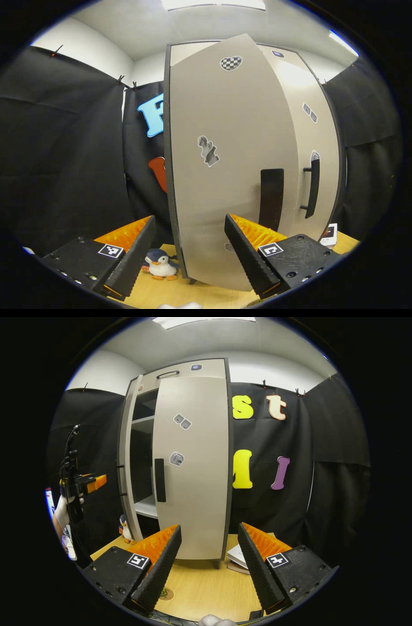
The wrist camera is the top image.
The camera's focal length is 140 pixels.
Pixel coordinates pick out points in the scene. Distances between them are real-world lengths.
(1) How distant is point column 166, row 82 from point column 120, row 60? Round it.
Solution: around 152 cm
(2) Tell me whether point column 136, row 105 is closer to the camera than point column 176, row 226.
Solution: no
(3) which one is more distant point column 166, row 82 or point column 120, row 60
Solution: point column 120, row 60
(4) Where along the depth axis is point column 160, row 153, counting from the camera? Round it.
Solution: around 90 cm
(5) Please report the distance between the lens and point column 144, row 100. Round it.
Solution: around 90 cm
